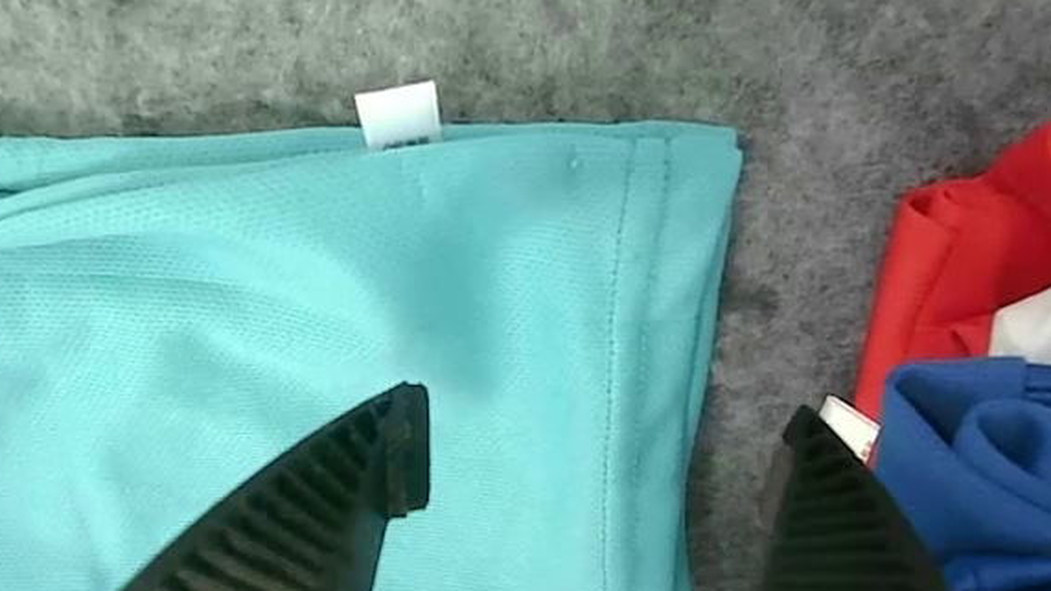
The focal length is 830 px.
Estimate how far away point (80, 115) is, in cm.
16.6
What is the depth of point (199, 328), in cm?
18.8
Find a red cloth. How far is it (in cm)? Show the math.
Position in the image: (952, 267)
Endpoints: (915, 188), (992, 320)
Size in the image = √((992 − 915)² + (320 − 188)²) = 153 px
Real size ≈ 2.9 cm
Distance = focal length × real size / size in the image = 830 × 2.9 / 153 = 15.7 cm
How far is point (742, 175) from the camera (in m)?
0.17
